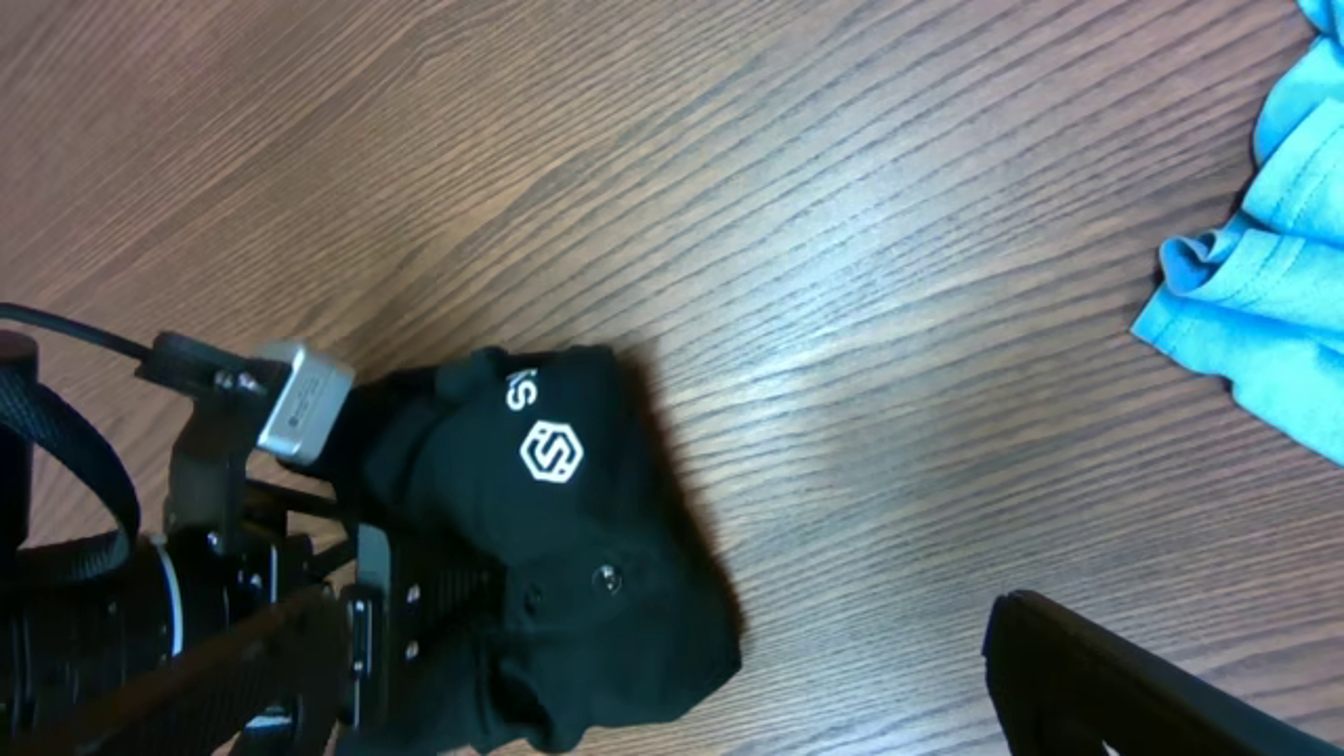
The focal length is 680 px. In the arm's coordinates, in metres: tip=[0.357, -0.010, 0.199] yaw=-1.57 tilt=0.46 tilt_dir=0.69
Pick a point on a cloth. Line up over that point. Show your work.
Cloth: at (1244, 313)
Where the gripper would land: (814, 419)
Offset right in the image: about 0.145 m
Offset up in the image: about 0.045 m
Image right, in the arm's axes = (cos(yaw), sin(yaw)) = (cos(-1.57), sin(-1.57)) = (0.001, -1.000)
Image up, in the arm's axes = (-sin(yaw), cos(yaw)) = (1.000, 0.001)
Move = offset right * image right + offset up * image up = 0.145 * (0.001, -1.000) + 0.045 * (1.000, 0.001) = (0.045, -0.145) m
Target = tip + move = (0.357, -0.010) + (0.045, -0.145) = (0.402, -0.155) m
Length of the move = sqrt(0.045^2 + (-0.145)^2) = 0.152 m
Lined up to begin with (within 0.02 m)? 0.152 >= 0.02, so no
